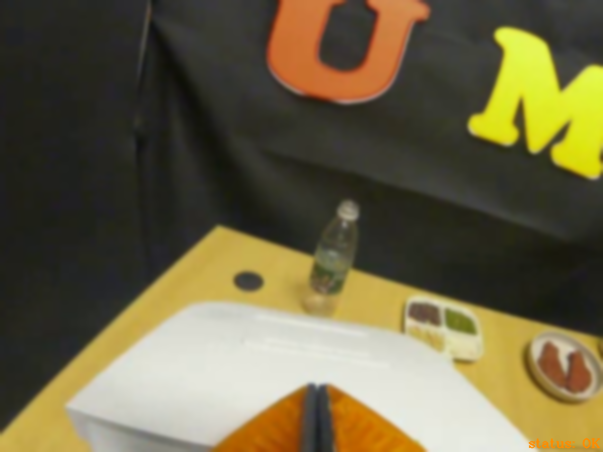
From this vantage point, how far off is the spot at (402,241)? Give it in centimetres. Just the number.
78.2
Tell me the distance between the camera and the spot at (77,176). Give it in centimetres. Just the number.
65.4
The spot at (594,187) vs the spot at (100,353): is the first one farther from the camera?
Yes
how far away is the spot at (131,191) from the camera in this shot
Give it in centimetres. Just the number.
80.1
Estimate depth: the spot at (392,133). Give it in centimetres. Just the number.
68.7
